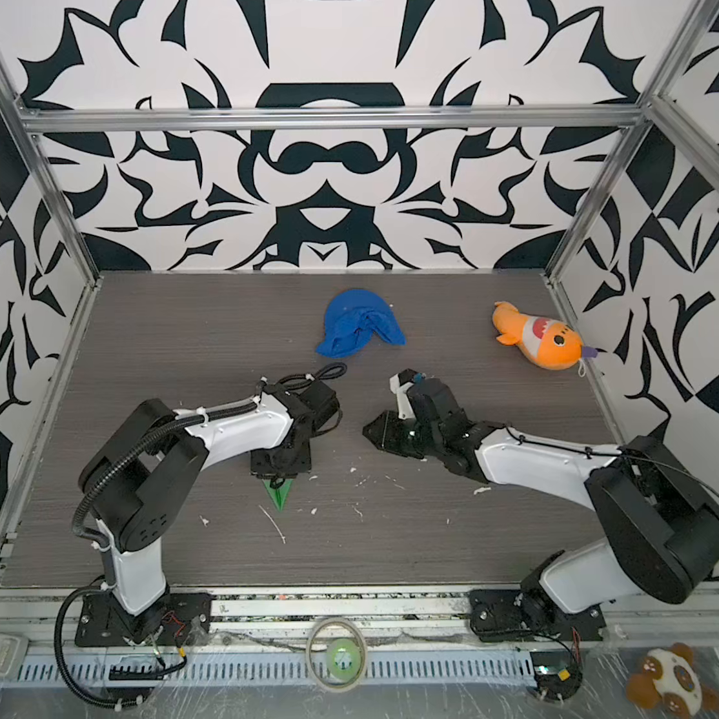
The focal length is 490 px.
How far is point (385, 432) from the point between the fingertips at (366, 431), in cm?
10.9
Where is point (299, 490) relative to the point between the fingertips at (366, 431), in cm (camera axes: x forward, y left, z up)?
-2.6, 12.5, -10.1
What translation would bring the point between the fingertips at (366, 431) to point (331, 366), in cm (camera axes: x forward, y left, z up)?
-10.0, 7.2, 13.0
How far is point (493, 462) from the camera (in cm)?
63.1
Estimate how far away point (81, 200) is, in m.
1.12
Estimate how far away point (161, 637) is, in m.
0.73
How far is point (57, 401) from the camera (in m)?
1.04
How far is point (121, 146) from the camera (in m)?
1.02
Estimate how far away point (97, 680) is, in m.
0.71
